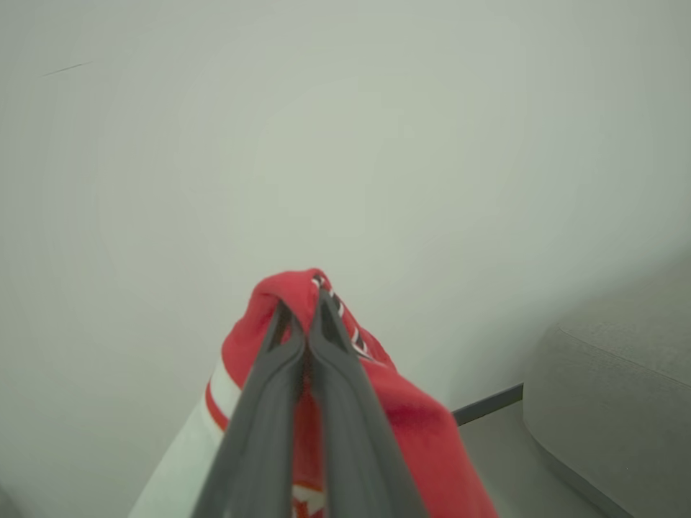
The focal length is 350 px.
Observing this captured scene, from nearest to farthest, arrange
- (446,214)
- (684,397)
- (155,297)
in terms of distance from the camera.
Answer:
1. (684,397)
2. (155,297)
3. (446,214)

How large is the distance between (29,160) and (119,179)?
0.440ft

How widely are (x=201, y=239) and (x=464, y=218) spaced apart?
53.8cm

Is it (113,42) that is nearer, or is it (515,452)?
(113,42)

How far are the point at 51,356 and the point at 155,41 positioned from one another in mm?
560

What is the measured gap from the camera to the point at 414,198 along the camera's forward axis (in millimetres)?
723

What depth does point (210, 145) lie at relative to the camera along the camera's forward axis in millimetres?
577

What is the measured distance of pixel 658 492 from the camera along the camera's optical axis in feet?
1.578

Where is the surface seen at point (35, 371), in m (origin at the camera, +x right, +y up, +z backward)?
(-0.549, -0.200, -0.543)

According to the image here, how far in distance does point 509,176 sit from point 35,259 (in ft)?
3.019

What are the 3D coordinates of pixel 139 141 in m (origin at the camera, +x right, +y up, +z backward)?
(-0.334, 0.193, -0.538)

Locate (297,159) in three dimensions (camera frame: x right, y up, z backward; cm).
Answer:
(-8.7, 18.0, -63.1)

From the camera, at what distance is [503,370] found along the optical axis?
3.003ft

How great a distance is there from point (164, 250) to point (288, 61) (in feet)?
1.274

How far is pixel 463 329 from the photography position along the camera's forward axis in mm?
839

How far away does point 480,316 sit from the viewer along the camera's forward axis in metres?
0.847

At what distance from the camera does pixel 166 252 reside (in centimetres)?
58.9

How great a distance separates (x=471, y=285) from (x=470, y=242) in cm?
10.1

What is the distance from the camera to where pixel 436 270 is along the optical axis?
2.550ft

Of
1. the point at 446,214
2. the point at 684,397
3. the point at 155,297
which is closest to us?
the point at 684,397

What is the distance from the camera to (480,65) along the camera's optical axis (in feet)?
2.309

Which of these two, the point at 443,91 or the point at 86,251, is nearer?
the point at 86,251

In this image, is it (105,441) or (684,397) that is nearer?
(684,397)
